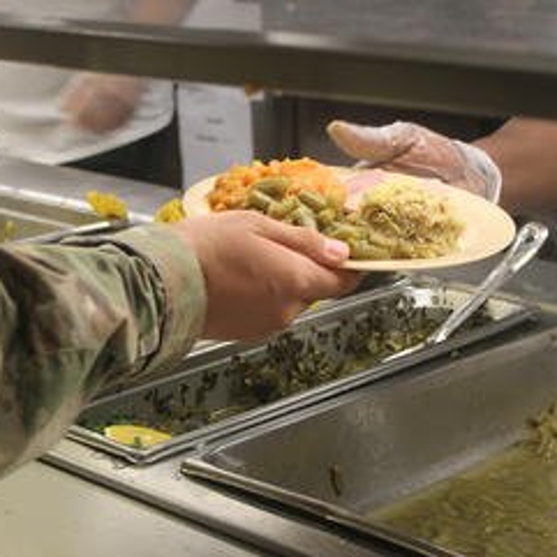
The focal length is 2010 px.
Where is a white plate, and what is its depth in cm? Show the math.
Position in the image: (463, 204)
Endpoints: (183, 197), (511, 234)
Span in the image = √((511 − 183)² + (234 − 197)²) = 330 px
Real span ≈ 25.3 cm
Distance from the camera = focal length × real span ÷ span in the image = 2010 × 25.3 ÷ 330 = 154.1 cm
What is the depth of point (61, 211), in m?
2.197
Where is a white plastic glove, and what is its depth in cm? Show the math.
Position in the image: (419, 156)
Endpoints: (327, 128), (500, 179)
Span in the image = √((500 − 327)² + (179 − 128)²) = 180 px
Real span ≈ 15.1 cm
Distance from the camera = focal length × real span ÷ span in the image = 2010 × 15.1 ÷ 180 = 168.6 cm
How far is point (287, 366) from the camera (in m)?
1.743
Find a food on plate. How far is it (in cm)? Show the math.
Position in the image: (347, 206)
Endpoints: (213, 181), (463, 229)
Span in the image = √((463 − 213)² + (229 − 181)²) = 255 px
Real span ≈ 19.3 cm
Distance from the camera = focal length × real span ÷ span in the image = 2010 × 19.3 ÷ 255 = 152.1 cm
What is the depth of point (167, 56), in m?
1.264
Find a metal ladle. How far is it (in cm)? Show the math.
Position in the image: (486, 287)
Endpoints: (384, 361), (546, 227)
Span in the image = √((546 − 384)² + (361 − 227)²) = 210 px
Real span ≈ 18.9 cm
Distance from the camera = focal length × real span ÷ span in the image = 2010 × 18.9 ÷ 210 = 180.9 cm
